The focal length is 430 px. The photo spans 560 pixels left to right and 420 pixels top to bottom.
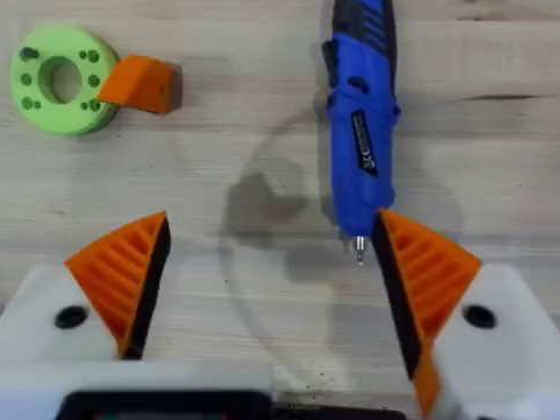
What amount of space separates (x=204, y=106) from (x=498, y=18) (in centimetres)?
24.3

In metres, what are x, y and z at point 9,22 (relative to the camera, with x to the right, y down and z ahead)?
(-0.231, -0.160, 0.353)

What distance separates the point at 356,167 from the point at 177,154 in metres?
0.152

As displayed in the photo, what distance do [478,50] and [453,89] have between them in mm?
35

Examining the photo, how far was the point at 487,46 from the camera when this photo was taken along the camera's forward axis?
34.0cm

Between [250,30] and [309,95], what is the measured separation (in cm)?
7.1

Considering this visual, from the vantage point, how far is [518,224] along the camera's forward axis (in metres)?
0.359

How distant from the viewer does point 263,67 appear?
34.9 centimetres

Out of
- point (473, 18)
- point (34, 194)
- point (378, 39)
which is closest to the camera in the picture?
point (378, 39)

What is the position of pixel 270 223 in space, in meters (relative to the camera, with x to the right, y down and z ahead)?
(-0.009, 0.011, 0.369)

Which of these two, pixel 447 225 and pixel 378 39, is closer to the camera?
pixel 378 39

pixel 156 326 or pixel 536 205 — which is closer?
pixel 536 205

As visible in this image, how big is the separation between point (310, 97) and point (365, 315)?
193 millimetres

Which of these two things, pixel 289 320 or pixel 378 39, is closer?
pixel 378 39

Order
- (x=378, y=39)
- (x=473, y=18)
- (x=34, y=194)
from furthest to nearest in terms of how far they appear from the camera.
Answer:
1. (x=34, y=194)
2. (x=473, y=18)
3. (x=378, y=39)

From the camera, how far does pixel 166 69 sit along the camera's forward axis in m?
0.337

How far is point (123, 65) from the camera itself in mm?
290

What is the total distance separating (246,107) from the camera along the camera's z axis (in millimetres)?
355

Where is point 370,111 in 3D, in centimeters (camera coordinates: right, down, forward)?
(6.5, -7.2, 31.1)

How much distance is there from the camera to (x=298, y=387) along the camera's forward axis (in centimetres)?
39.1

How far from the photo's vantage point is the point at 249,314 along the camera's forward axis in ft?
1.255

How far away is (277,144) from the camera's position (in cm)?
35.8

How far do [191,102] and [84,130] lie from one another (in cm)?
9.2
